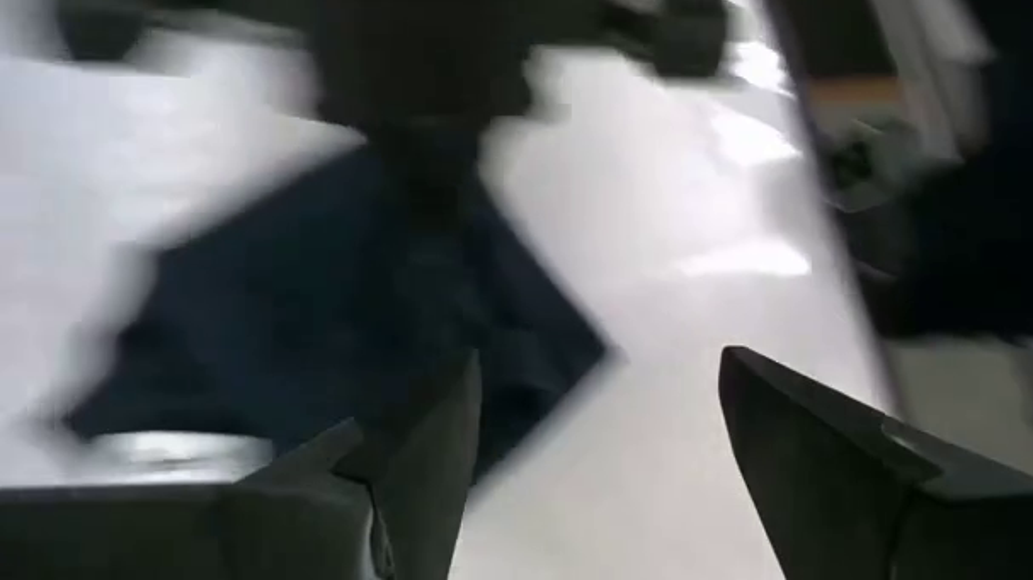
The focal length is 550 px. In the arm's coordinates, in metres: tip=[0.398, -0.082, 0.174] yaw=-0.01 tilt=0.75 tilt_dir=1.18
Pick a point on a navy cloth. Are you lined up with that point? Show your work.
Navy cloth: pixel (319, 301)
Going straight down, the gripper lands at: (455, 431)
Error right in the image ≈ -0.067 m
Error up in the image ≈ 0.055 m
Image right, in the arm's axes = (cos(yaw), sin(yaw)) = (cos(-0.01), sin(-0.01)) = (1.000, -0.010)
Image up, in the arm's axes = (-sin(yaw), cos(yaw)) = (0.010, 1.000)
Move = error right × image right + error up × image up = -0.067 × (1.000, -0.010) + 0.055 × (0.010, 1.000) = (-0.066, 0.056) m
New position = tip + move = (0.398, -0.082) + (-0.066, 0.056) = (0.332, -0.026) m
Distance to move = √((-0.066)² + 0.056²) = 0.087 m
Lined up (within 0.02 m)? 0.087 ≥ 0.02, so no
